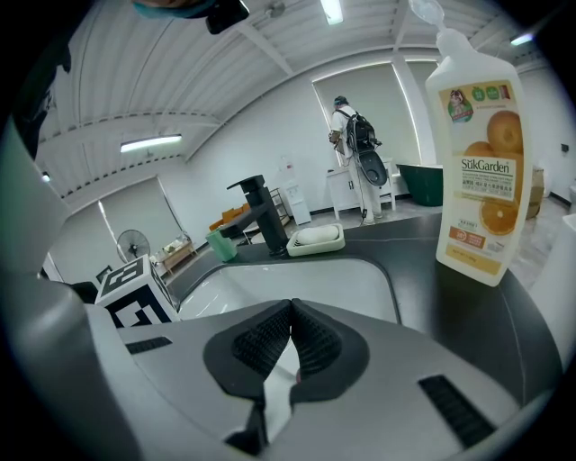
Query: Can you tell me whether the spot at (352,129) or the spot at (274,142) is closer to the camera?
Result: The spot at (352,129) is nearer.
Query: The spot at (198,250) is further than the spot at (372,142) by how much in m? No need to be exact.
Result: by 2.6 meters
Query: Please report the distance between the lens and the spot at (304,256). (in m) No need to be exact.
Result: I'd say 0.3 meters.
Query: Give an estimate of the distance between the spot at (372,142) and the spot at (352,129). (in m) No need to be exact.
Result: approx 0.3 meters
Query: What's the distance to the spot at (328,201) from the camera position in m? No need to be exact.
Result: The camera is 2.8 meters from the spot at (328,201).
